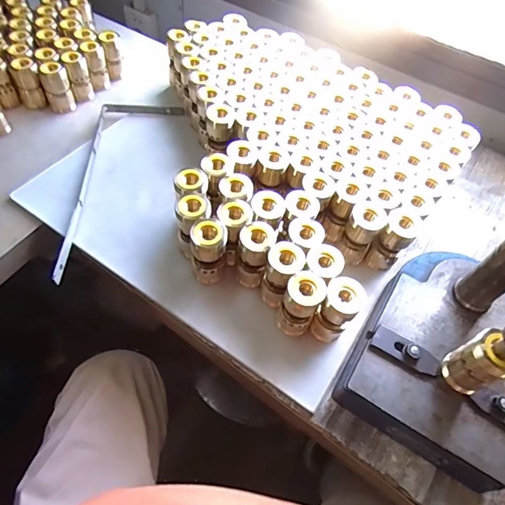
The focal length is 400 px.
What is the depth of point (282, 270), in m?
0.455
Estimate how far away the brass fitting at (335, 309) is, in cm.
46.1
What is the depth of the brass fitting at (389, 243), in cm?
52.4
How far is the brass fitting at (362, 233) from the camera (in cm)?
52.5
